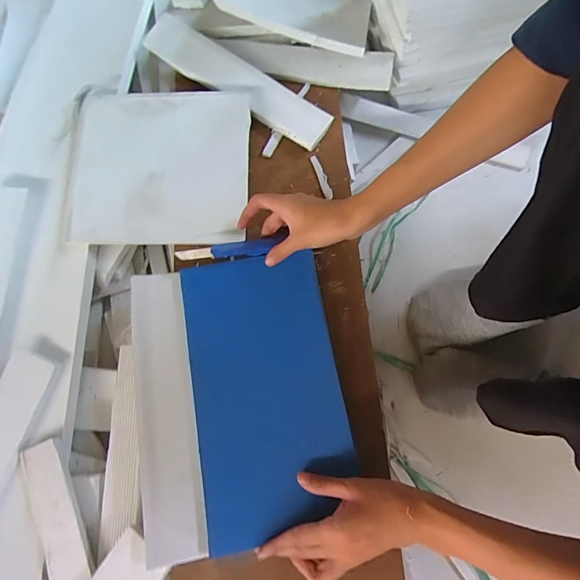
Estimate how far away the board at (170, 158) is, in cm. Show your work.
Endpoints: (71, 168), (247, 167)
Real span ≈ 21.7 cm
Apparent span = √((247 − 71)² + (168 − 167)²) = 176 px
Focal length ≈ 380 px
Distance from the camera = focal length × real span / apparent span = 380 × 21.7 / 176 = 46.9 cm
